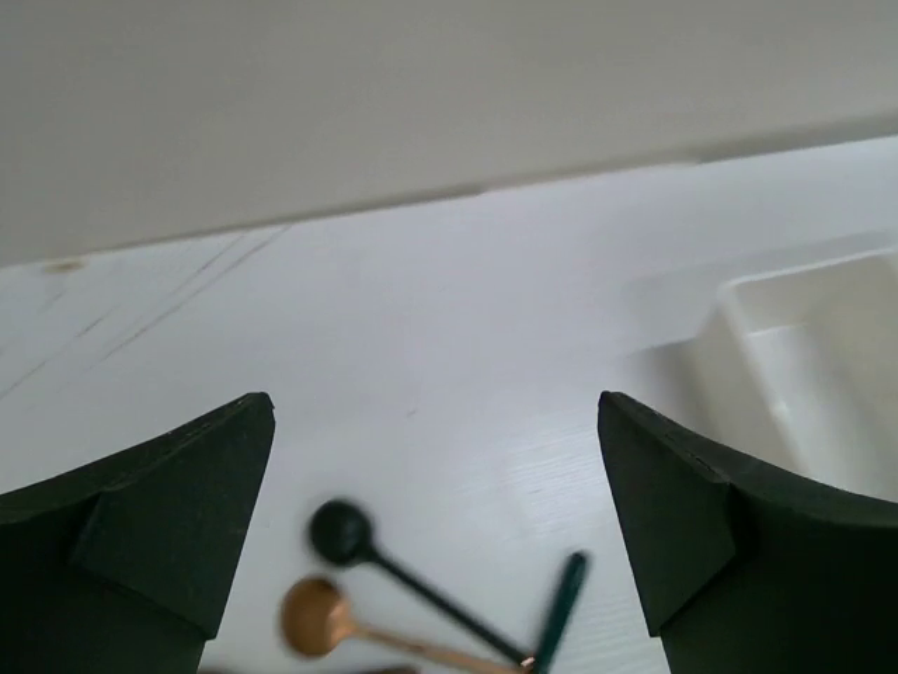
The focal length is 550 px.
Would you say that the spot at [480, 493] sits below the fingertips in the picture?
Yes.

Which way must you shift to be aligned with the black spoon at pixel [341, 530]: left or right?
The black spoon at pixel [341, 530]? left.

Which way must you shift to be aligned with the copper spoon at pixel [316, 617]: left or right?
The copper spoon at pixel [316, 617]? left.

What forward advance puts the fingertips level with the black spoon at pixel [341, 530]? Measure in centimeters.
That'd be 5.3 centimeters.

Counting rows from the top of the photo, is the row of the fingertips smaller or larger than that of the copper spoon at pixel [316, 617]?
The row number is smaller for the fingertips.

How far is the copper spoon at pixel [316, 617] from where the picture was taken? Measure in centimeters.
Estimated at 35.2 centimeters.

